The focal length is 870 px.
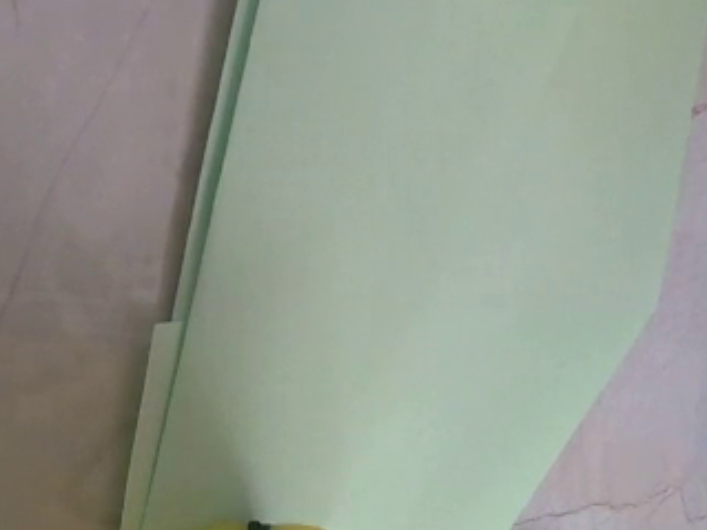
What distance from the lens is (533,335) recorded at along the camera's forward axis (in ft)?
0.426

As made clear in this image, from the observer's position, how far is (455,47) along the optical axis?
0.100m

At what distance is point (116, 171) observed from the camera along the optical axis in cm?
7.1

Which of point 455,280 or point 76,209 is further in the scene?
point 455,280

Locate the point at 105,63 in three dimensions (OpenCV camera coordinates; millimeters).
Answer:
(-20, -16, 67)

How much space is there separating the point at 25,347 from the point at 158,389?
15 mm

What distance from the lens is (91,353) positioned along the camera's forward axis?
0.073 m

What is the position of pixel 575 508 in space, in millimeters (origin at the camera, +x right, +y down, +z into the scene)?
(38, 42, 157)

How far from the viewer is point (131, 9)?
0.068 m

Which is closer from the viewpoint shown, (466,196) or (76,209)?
(76,209)

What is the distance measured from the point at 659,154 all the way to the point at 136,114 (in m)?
0.100

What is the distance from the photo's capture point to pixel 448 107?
101 mm

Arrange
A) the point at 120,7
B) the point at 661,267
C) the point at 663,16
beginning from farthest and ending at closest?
the point at 661,267 → the point at 663,16 → the point at 120,7

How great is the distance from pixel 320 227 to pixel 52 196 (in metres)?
0.031

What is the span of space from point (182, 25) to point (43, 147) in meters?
0.016

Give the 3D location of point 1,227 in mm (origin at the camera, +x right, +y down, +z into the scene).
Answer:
(-27, -3, 64)

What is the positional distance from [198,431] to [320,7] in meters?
0.043

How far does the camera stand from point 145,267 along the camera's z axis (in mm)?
75

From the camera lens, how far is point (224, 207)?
0.080 m

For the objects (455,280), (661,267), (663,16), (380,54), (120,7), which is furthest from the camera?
(661,267)

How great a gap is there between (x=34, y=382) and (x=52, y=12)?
3.0cm

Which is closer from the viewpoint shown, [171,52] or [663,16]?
[171,52]

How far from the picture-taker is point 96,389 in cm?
7.5
